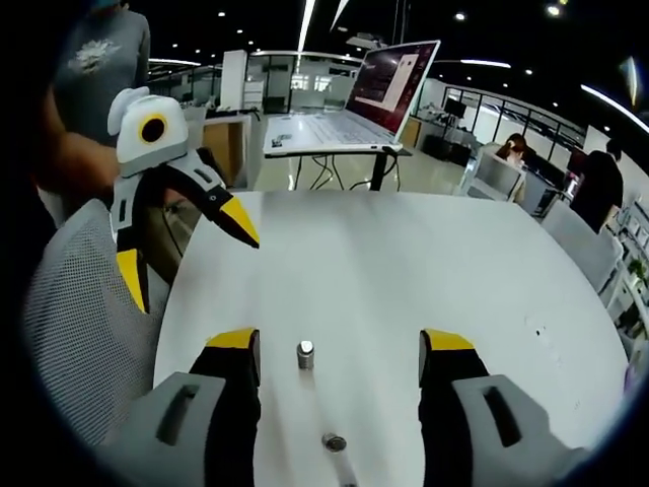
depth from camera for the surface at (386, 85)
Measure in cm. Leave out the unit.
39.3
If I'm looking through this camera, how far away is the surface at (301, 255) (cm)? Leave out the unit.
33.9
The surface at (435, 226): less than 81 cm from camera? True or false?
True
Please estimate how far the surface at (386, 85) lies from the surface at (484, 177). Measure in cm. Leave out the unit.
161.0
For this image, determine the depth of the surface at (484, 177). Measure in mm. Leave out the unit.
1470
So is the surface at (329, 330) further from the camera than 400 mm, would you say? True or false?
False
